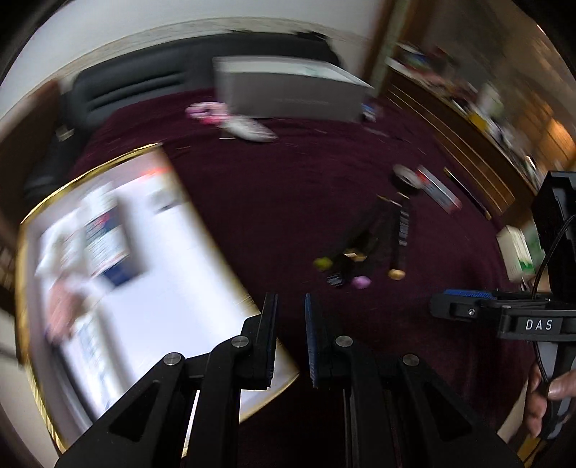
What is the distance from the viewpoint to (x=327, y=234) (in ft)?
0.818

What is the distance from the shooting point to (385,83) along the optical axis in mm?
1112

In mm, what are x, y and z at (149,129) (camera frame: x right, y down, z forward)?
(-267, -216, 318)

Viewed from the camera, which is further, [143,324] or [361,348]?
[143,324]

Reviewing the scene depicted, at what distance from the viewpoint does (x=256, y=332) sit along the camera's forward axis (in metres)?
0.086

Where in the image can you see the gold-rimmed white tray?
[215,259]

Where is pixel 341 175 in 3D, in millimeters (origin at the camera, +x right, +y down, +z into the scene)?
(77, -101, 313)

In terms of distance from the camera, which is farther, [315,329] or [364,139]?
[364,139]

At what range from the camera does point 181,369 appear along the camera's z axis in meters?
0.061

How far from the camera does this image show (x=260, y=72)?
0.930ft

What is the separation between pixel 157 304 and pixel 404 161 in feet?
1.531

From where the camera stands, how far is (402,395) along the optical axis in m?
0.054

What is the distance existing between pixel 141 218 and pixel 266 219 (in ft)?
0.490

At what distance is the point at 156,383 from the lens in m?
0.053

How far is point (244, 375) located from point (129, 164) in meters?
0.299

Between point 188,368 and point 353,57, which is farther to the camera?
point 353,57

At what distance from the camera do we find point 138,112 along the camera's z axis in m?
0.356

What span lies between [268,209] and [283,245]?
0.170 feet
